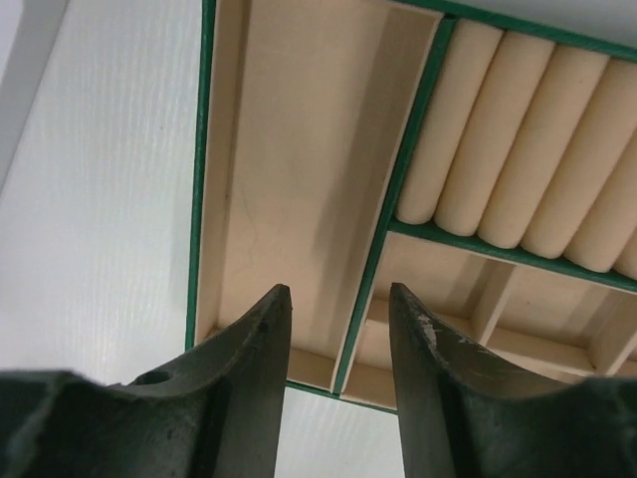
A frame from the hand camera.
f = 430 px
Q1. Can you see whether the spot at column 386, row 384 or the spot at column 489, row 364 is farther from the camera?
a: the spot at column 386, row 384
b: the spot at column 489, row 364
A1. a: the spot at column 386, row 384

Q2. Guess how far the spot at column 580, row 346 is from the lens.
a: 3.9 inches
b: 1.3 inches
c: 6.8 inches
d: 2.3 inches
A2. c: 6.8 inches

Q3. Would you say the spot at column 368, row 86 is behind the spot at column 131, row 339, depth-wise, from the camera's view?
a: No
b: Yes
A3. a: No

